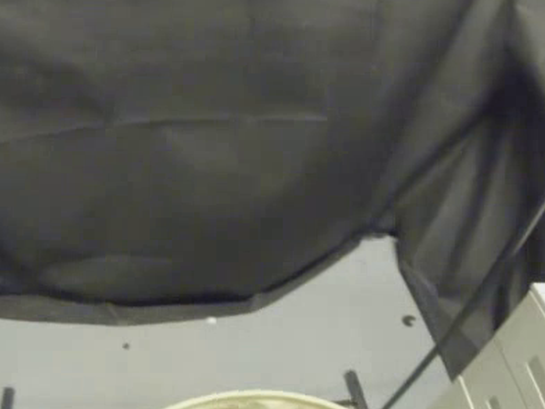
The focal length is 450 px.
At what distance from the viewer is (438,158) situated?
1.270 meters

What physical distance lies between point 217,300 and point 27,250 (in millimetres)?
545

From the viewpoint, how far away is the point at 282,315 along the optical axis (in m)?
1.225

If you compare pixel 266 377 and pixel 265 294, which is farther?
pixel 265 294

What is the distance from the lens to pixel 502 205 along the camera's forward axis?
1140 mm

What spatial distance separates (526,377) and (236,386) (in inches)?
27.81

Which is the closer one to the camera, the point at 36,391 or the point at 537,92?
the point at 36,391

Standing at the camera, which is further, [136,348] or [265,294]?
[265,294]

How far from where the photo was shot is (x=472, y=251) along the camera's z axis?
123.4cm

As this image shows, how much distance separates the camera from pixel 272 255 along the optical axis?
1199 mm

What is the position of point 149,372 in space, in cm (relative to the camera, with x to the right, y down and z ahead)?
(-29.8, 45.4, 96.5)

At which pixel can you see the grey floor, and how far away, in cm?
(183, 343), 107.1 cm

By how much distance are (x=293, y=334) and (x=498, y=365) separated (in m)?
0.701

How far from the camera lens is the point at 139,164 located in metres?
0.951

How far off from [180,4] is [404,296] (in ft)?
3.776

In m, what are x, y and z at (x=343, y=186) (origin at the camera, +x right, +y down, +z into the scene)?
(0.188, -0.058, 1.171)

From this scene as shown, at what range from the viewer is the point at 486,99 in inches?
45.48

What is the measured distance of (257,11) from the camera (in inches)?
34.82
